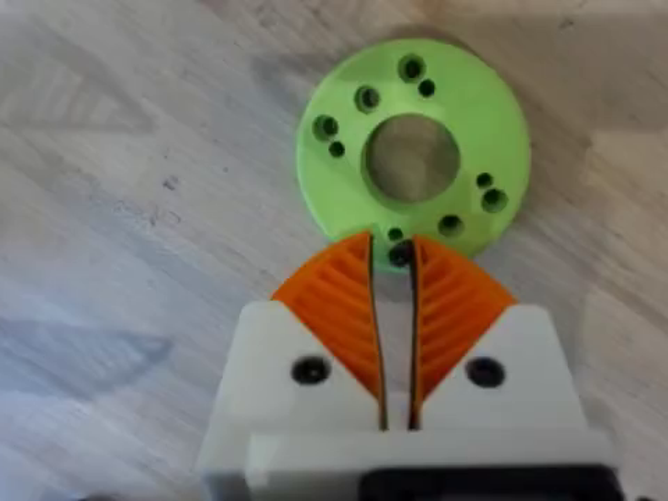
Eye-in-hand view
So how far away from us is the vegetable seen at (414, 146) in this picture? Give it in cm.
20.7 cm or so.

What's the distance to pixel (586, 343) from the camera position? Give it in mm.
About 219 mm from the camera.

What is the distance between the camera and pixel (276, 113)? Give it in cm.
Its depth is about 21.6 cm.

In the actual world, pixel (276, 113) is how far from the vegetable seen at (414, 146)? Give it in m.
Somewhere around 0.060 m.

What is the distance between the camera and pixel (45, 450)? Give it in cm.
That's 30.8 cm.

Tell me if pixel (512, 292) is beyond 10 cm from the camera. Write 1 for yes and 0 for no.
1

